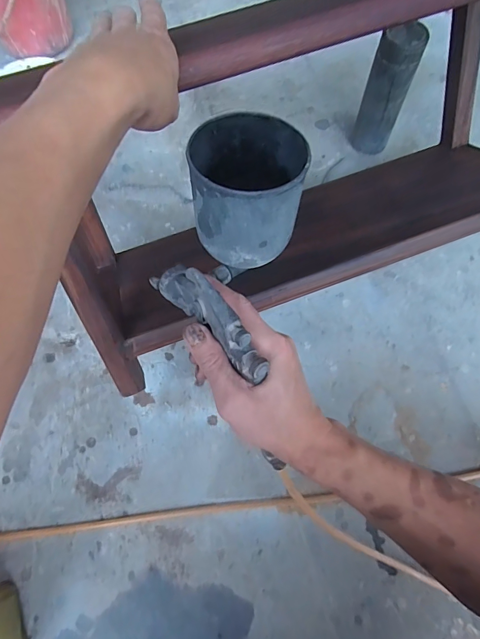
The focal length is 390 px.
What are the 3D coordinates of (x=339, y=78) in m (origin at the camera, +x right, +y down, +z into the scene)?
(0.207, -0.503, 0.813)

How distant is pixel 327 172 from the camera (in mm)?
743

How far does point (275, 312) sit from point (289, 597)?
0.41 meters

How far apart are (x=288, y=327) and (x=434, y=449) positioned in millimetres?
281

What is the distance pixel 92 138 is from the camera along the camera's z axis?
0.653 ft

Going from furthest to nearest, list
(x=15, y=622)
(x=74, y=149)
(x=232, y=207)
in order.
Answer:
(x=15, y=622) > (x=232, y=207) > (x=74, y=149)

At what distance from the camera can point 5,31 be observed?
30.59 inches

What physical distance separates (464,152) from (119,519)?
757 millimetres

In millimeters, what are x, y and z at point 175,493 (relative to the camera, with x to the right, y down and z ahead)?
(-95, 256, 576)

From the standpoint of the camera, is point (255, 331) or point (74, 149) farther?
point (255, 331)

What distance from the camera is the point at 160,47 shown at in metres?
0.26

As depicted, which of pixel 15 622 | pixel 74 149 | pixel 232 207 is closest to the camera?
pixel 74 149

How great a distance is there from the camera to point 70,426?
60.6cm

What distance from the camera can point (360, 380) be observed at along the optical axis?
2.008ft

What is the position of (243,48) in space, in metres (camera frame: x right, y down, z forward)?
(0.003, -0.215, 0.311)

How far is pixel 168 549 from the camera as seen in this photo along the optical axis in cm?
55.0

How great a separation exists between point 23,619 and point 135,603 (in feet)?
0.48

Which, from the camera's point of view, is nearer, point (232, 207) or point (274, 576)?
point (232, 207)

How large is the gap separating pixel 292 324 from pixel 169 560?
39.2 centimetres

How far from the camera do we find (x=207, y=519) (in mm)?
561

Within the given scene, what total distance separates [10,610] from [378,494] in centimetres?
51.6

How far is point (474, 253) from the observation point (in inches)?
26.69

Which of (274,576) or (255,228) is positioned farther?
(274,576)
